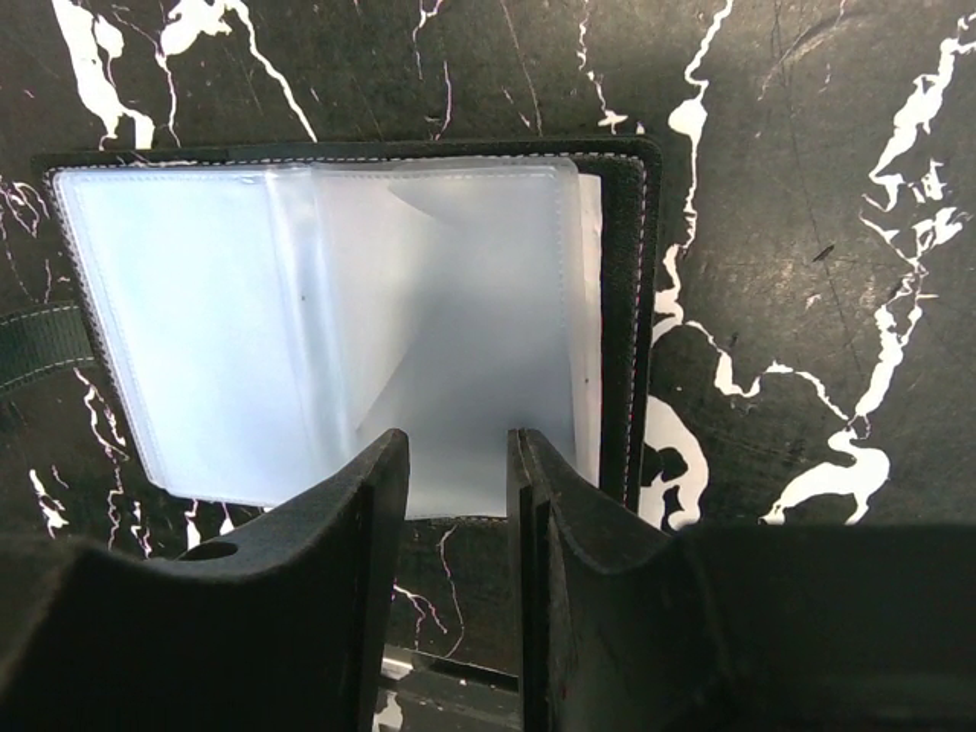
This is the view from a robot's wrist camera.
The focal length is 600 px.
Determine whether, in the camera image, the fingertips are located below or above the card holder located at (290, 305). below
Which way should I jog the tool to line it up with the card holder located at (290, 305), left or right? left
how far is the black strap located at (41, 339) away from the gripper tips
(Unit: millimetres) 142
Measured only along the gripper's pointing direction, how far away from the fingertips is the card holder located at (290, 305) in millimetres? 26
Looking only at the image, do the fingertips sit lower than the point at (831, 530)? no
